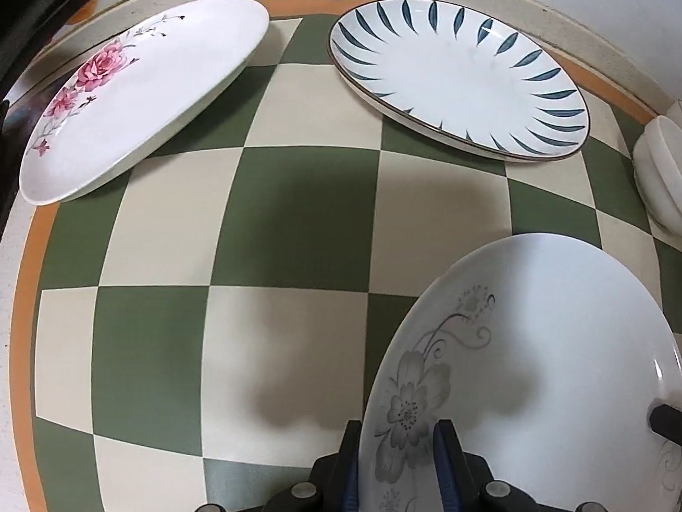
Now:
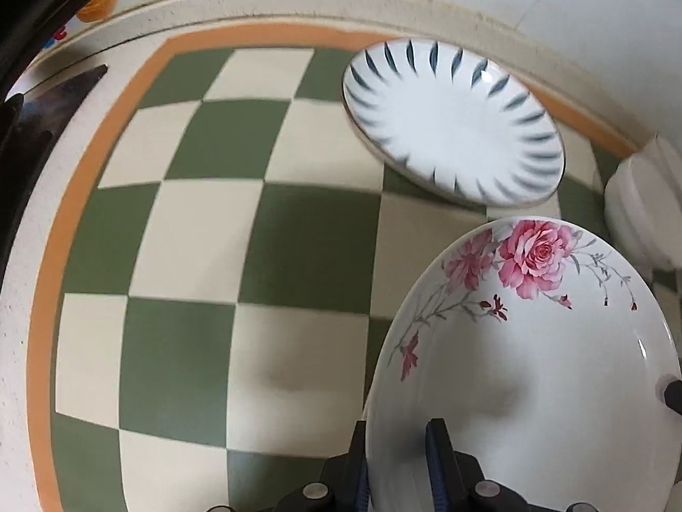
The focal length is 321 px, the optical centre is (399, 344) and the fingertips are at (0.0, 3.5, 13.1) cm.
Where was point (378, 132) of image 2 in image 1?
[374, 86]
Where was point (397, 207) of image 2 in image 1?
[398, 162]
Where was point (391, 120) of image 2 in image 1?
[388, 75]
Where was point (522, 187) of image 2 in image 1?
[543, 142]
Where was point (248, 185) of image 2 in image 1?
[227, 152]
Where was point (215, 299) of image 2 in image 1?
[192, 282]
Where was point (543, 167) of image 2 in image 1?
[564, 123]
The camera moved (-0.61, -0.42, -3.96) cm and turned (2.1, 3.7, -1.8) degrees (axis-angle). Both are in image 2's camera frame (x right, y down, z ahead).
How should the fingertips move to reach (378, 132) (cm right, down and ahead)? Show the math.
In image 1: (374, 86)
Lens distortion: too large to triangulate
Depth ~ 21.5 cm
Right of the camera ~ -1.7 cm
Down from the camera ~ -16.9 cm
Offset = (right, down, depth) - fingertips = (-1.7, -16.9, 21.5) - (0.0, 3.5, 13.1) = (-1.7, -20.4, 8.4) cm
Would closing now pinch that exact spot? no
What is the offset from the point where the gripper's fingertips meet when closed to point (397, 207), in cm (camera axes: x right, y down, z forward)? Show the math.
In image 1: (398, 162)
Lens distortion: too large to triangulate
Depth ~ 21.7 cm
Right of the camera ~ -0.1 cm
Down from the camera ~ -9.9 cm
Offset = (right, down, depth) - fingertips = (-0.1, -9.9, 21.7) - (0.0, 3.5, 13.1) = (-0.1, -13.4, 8.6) cm
Would closing now pinch that exact spot? no
